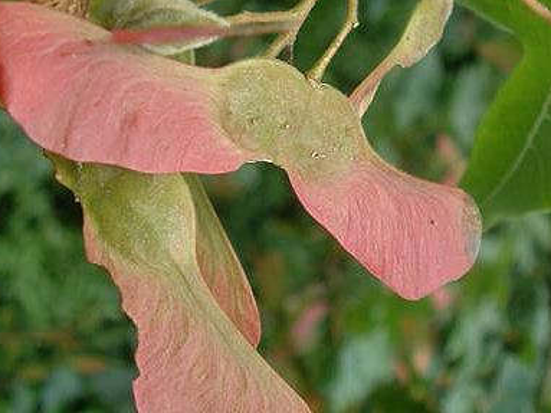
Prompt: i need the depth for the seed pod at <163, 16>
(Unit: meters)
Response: Around 0.204 m.

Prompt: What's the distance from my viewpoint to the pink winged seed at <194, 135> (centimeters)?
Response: Roughly 20.0 cm.

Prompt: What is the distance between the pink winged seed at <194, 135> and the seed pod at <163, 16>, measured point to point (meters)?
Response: I get 0.013 m.

